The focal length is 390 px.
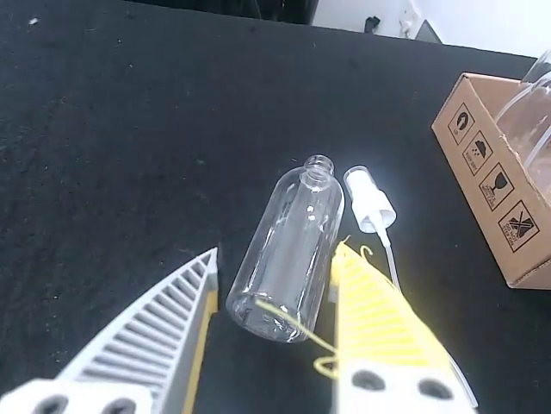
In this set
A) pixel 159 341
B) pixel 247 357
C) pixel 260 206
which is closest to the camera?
pixel 159 341

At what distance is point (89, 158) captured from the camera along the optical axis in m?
0.268

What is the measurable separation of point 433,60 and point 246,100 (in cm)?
23.7

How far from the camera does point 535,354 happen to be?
8.69 inches

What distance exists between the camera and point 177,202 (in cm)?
25.4

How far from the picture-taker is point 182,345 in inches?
3.60

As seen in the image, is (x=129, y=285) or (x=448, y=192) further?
(x=448, y=192)

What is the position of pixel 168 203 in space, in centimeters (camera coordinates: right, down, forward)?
(-6.2, 0.1, 25.3)

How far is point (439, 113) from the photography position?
0.345 m

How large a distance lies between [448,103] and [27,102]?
0.337 m

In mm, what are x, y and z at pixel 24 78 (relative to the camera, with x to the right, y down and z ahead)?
(-191, -97, 313)

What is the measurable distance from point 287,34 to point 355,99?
123mm

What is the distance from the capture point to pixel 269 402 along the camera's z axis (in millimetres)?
184

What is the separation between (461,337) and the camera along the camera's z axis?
221mm

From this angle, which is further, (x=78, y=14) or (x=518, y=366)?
(x=78, y=14)

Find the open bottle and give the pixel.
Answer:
(293, 250)

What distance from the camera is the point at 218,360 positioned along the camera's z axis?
19.3 centimetres

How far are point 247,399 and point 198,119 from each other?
208 mm
